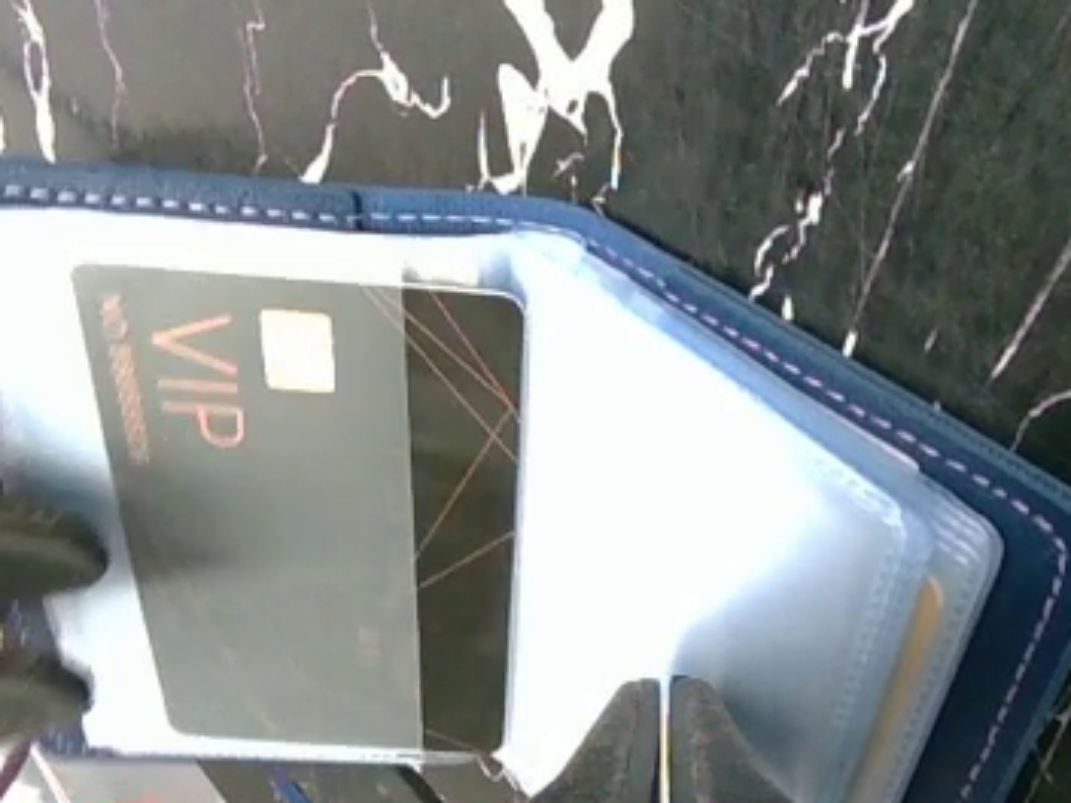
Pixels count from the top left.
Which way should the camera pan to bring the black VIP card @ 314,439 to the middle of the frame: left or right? Left.
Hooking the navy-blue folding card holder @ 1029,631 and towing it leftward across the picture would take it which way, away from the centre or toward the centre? Toward the centre.
